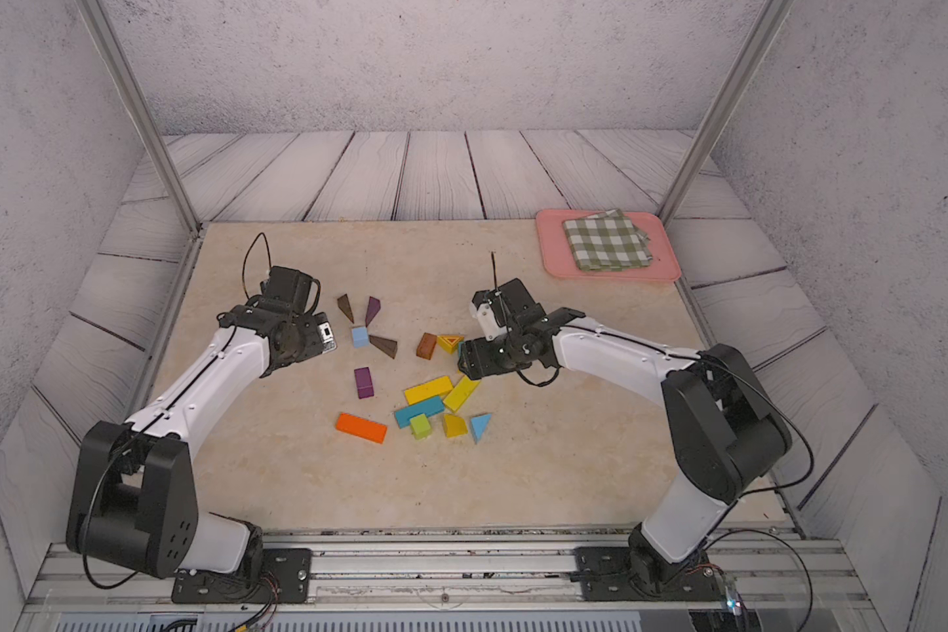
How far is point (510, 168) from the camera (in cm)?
115.6
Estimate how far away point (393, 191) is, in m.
1.203
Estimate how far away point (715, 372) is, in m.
0.523
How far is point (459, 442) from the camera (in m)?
0.882
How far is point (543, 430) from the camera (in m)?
0.896
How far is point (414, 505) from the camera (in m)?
0.813
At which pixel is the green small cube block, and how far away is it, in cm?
(420, 425), 88.4 cm
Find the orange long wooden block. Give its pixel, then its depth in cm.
(347, 423), 91.3 cm
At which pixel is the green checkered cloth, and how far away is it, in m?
(604, 240), 1.180 m
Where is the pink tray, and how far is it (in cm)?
(554, 240), 119.8 cm
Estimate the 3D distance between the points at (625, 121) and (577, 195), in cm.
21.7
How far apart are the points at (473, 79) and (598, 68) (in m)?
0.247
